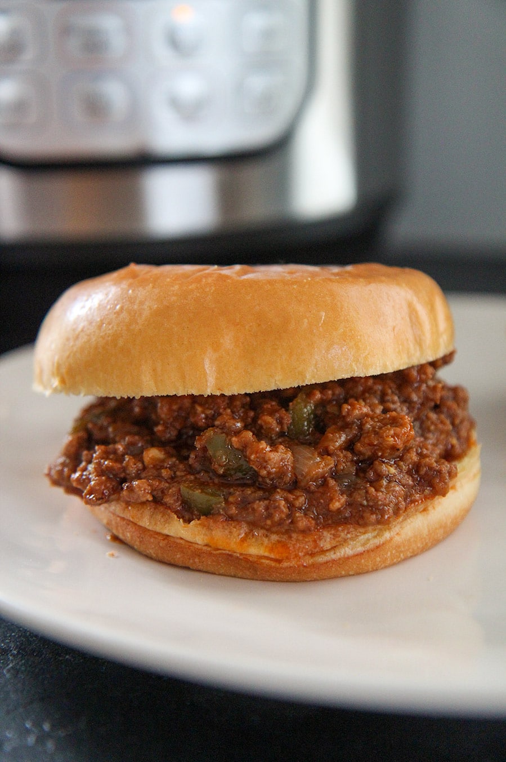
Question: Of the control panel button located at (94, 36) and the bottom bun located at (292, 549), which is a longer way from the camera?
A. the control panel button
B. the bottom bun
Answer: A. the control panel button

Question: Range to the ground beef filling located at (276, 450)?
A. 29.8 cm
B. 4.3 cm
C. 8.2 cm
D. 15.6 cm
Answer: A. 29.8 cm

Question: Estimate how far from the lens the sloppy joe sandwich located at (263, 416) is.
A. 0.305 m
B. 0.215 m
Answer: A. 0.305 m

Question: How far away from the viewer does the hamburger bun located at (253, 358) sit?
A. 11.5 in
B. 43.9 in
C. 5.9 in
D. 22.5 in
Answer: A. 11.5 in

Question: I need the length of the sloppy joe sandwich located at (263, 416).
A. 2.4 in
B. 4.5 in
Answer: B. 4.5 in

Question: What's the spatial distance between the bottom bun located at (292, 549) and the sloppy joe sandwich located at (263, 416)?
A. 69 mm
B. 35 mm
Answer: B. 35 mm

